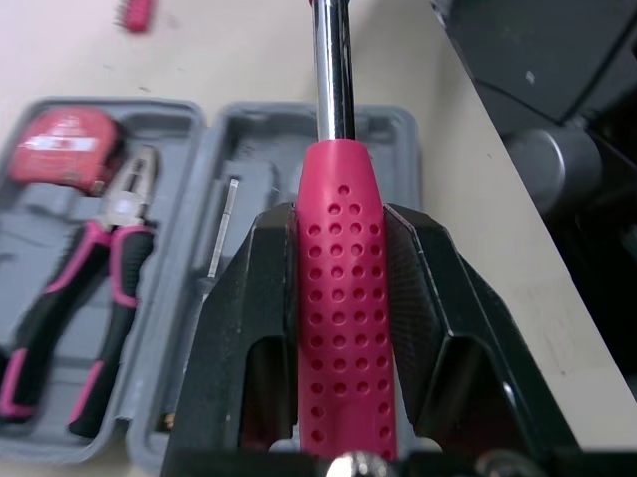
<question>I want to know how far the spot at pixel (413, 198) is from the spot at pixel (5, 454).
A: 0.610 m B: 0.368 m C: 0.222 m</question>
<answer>C</answer>
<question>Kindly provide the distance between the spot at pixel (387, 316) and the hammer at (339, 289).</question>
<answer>0.012 m.</answer>
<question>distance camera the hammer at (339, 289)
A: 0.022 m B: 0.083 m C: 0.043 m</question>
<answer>B</answer>
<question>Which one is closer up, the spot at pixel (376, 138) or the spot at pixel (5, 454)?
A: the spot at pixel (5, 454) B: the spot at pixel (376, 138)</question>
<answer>A</answer>
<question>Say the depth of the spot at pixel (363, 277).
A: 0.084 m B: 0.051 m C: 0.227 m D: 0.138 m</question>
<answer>A</answer>
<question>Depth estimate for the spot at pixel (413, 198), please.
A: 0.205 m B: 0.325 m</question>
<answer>A</answer>
